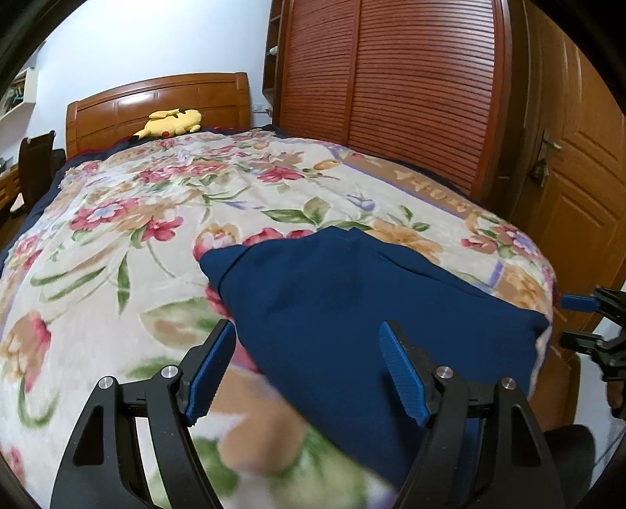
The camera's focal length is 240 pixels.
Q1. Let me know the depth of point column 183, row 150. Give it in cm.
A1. approx. 96.6 cm

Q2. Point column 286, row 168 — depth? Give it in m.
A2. approx. 0.681 m

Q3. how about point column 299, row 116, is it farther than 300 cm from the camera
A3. no

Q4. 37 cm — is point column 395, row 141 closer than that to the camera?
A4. no

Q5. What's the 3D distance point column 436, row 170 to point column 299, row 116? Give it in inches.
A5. approx. 35.8 in

